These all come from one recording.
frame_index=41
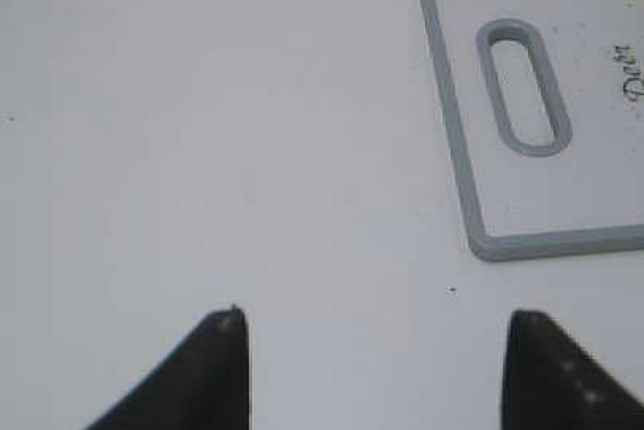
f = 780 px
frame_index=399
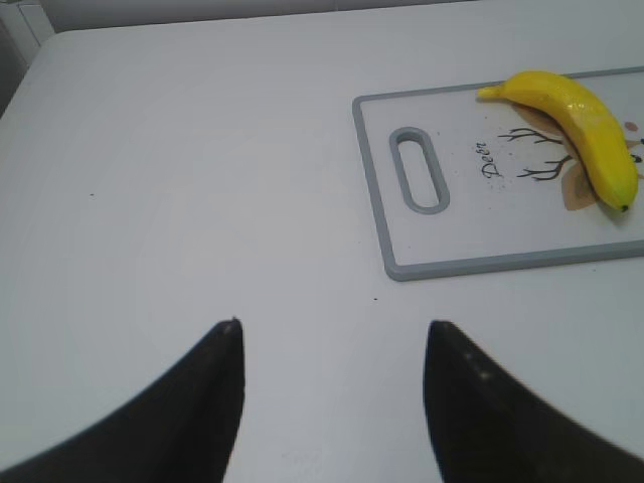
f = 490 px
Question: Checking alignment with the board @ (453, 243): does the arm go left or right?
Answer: Right

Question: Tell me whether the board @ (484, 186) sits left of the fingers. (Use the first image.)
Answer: No

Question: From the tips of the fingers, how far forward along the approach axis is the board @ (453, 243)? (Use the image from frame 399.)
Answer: Roughly 27.6 centimetres

